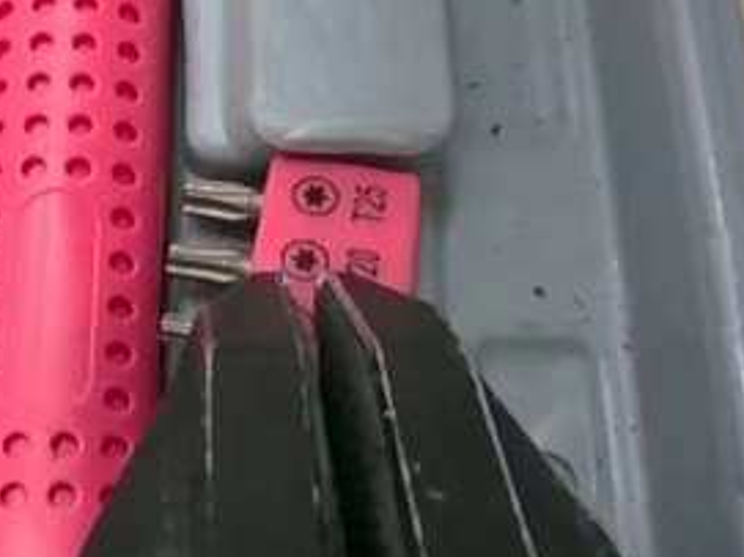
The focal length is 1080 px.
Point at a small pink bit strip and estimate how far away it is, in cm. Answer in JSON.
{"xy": [336, 215], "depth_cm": 11.5}
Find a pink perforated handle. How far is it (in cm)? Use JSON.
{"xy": [67, 176], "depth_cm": 11.1}
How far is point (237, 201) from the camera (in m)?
0.12
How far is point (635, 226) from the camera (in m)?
0.12
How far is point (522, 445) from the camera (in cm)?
6.8
